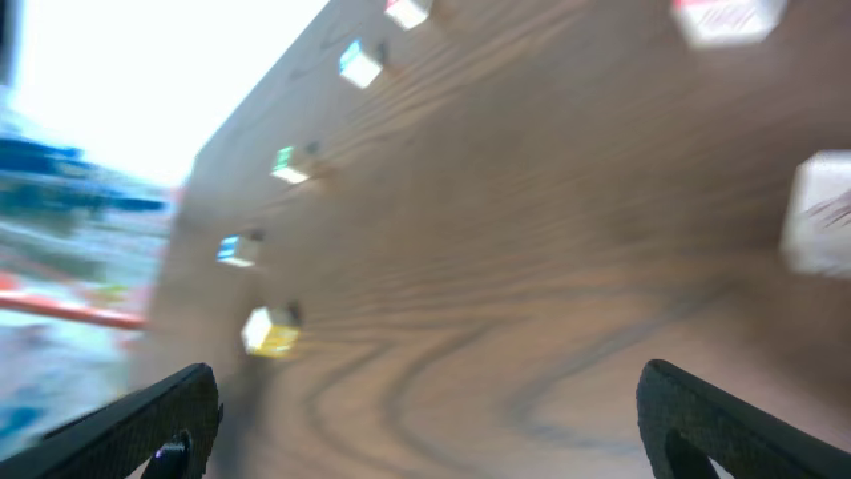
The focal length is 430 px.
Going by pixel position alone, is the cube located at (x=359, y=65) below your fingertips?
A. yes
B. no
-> B
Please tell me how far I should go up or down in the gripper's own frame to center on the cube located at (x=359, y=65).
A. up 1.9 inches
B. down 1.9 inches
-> A
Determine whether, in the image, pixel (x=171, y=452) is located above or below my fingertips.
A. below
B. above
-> A
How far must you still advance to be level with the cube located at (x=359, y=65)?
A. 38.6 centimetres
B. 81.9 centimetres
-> A
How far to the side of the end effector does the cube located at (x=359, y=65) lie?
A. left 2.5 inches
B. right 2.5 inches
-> A
